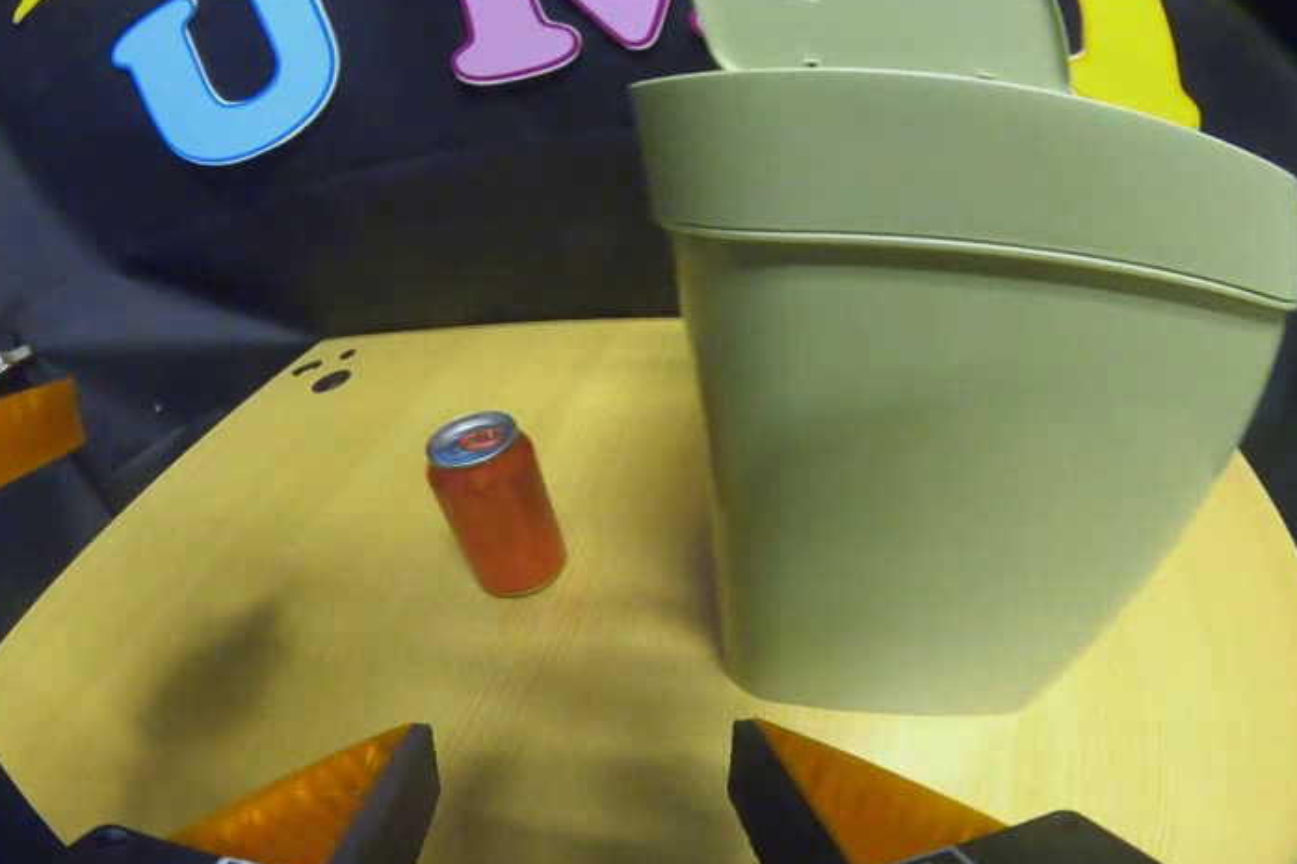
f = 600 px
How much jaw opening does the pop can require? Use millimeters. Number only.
58

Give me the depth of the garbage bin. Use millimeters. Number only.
133

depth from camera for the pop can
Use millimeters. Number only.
316

